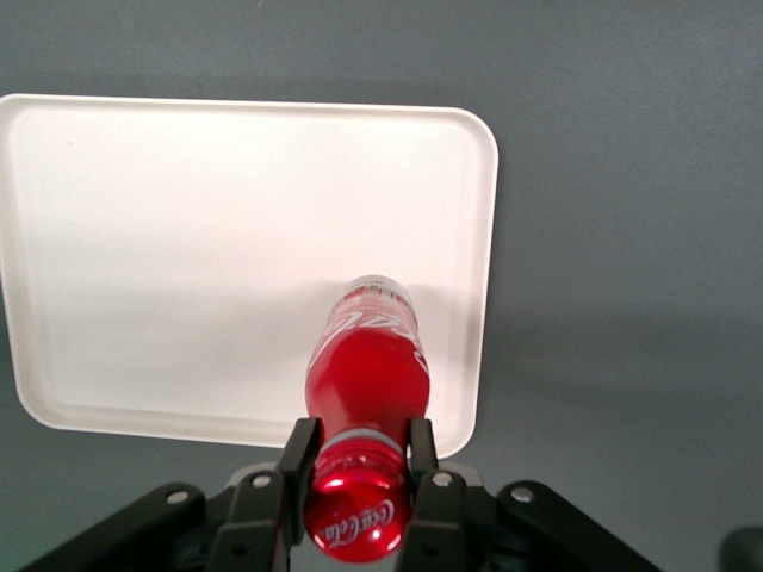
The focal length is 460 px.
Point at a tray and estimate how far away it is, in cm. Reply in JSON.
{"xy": [184, 238], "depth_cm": 35.1}
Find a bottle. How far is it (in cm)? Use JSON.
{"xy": [366, 386], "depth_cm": 16.2}
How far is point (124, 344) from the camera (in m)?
0.372
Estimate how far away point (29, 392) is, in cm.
38.2
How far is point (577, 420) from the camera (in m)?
0.367
